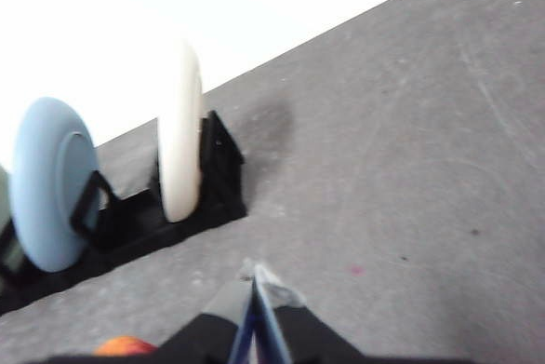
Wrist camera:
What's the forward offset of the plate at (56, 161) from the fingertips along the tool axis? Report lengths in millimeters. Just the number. 290
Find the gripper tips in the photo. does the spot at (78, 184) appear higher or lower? higher
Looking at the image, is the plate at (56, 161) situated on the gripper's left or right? left
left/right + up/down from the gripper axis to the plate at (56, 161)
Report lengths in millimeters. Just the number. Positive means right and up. -198, -50
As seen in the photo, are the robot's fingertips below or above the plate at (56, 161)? below
